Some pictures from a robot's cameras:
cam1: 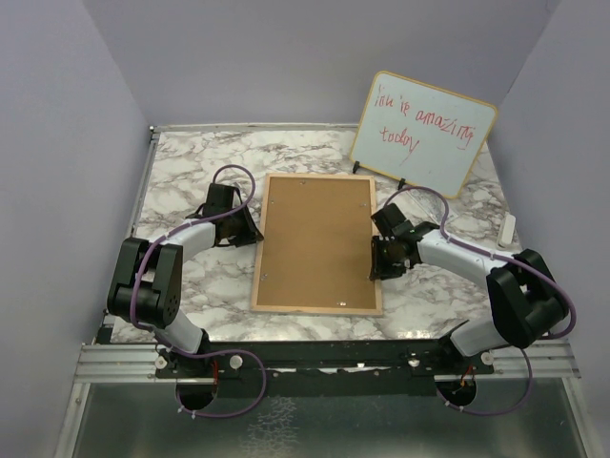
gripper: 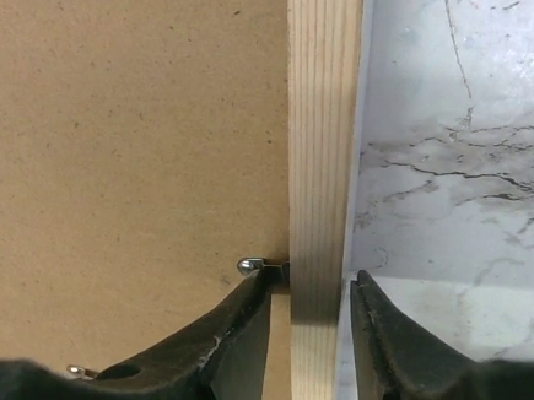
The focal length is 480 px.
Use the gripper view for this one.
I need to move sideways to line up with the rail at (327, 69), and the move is 0.005 m to the right.
